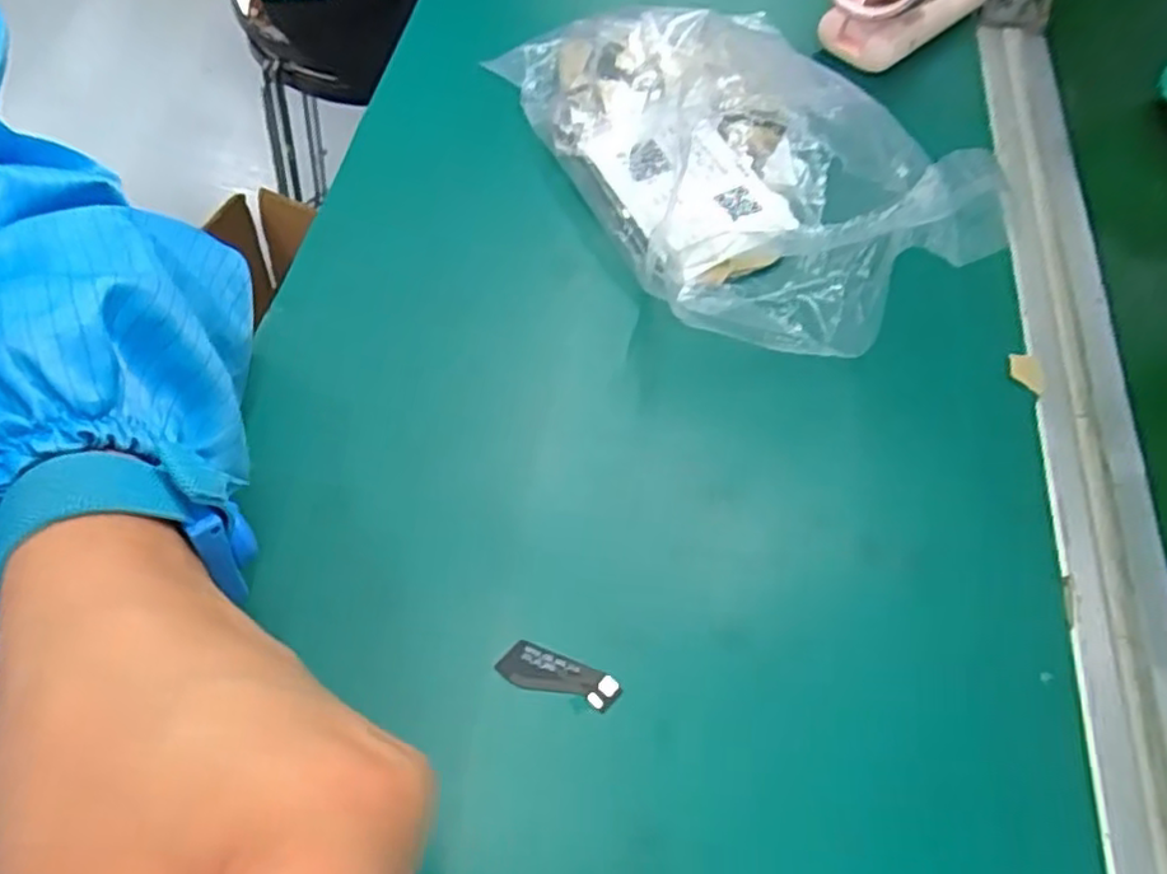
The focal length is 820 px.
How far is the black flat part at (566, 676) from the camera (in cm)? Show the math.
Opposite edges: (502, 655), (615, 701)
Actual span ≈ 3.8 cm
Span in the image = √((615 − 502)² + (701 − 655)²) = 122 px
Distance = focal length × actual span / span in the image = 820 × 3.8 / 122 = 25.5 cm
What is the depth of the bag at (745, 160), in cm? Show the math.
Opposite edges: (484, 62), (886, 300)
Actual span ≈ 20.1 cm
Span in the image = √((886 − 484)² + (300 − 62)²) = 467 px
Distance = focal length × actual span / span in the image = 820 × 20.1 / 467 = 35.3 cm
